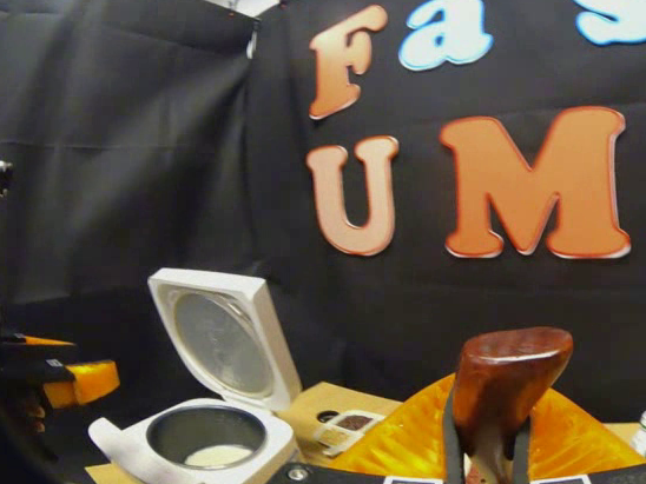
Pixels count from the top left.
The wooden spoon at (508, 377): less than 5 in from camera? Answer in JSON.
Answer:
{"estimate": true}
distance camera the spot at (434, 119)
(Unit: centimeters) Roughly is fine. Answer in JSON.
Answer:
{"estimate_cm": 75}
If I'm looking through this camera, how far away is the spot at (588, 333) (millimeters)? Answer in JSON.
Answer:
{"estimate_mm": 572}
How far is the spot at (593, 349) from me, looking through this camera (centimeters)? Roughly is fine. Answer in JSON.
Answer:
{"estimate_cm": 57}
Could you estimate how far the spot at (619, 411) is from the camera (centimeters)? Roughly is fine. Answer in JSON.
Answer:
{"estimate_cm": 53}
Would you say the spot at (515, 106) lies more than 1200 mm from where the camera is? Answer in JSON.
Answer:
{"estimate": false}
